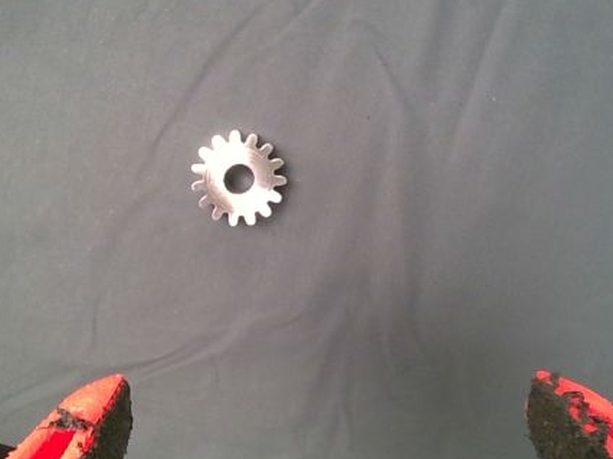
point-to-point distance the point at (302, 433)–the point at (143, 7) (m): 0.27
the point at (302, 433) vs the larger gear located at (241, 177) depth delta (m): 0.05
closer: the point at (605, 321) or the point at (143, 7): point at (143, 7)
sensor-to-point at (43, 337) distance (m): 0.33
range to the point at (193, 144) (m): 0.32
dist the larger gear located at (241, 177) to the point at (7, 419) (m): 0.21
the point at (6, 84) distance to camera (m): 0.31
